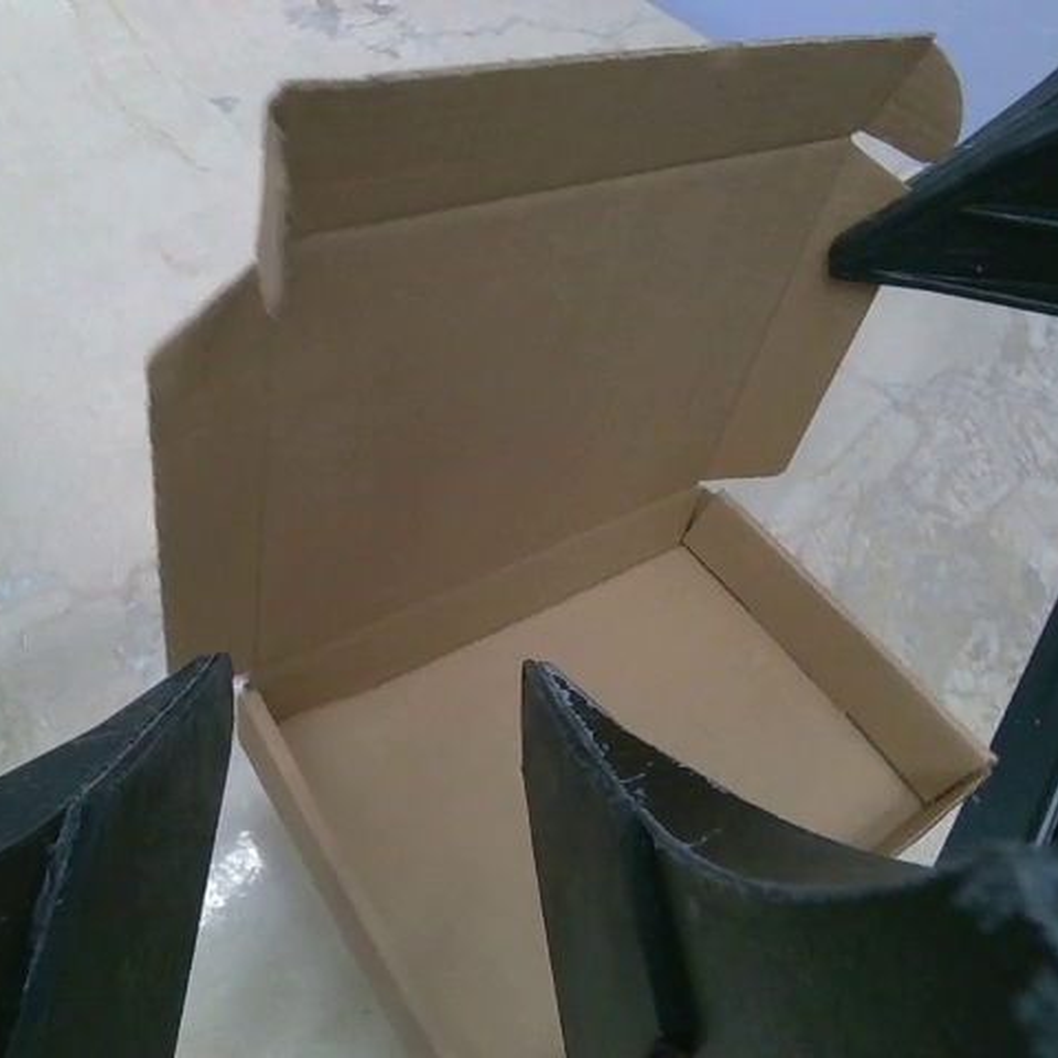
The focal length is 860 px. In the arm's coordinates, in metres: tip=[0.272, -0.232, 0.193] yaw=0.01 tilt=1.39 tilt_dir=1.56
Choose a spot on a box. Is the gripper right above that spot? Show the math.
Box: pixel (536, 307)
Where the gripper would land: (339, 834)
Gap right in the image ≈ 0.038 m
Gap up in the image ≈ 0.101 m
Image right, in the arm's axes = (cos(yaw), sin(yaw)) = (cos(0.01), sin(0.01)) = (1.000, 0.010)
Image up, in the arm's axes = (-sin(yaw), cos(yaw)) = (-0.010, 1.000)
Move = gap right · image right + gap up · image up = 0.038 · (1.000, 0.010) + 0.101 · (-0.010, 1.000) = (0.037, 0.101) m
New position = tip + move = (0.272, -0.232) + (0.037, 0.101) = (0.309, -0.131) m
Length of the move = √(0.037² + 0.101²) = 0.108 m
Lined up (within 0.02 m)? 0.108 ≥ 0.02, so no
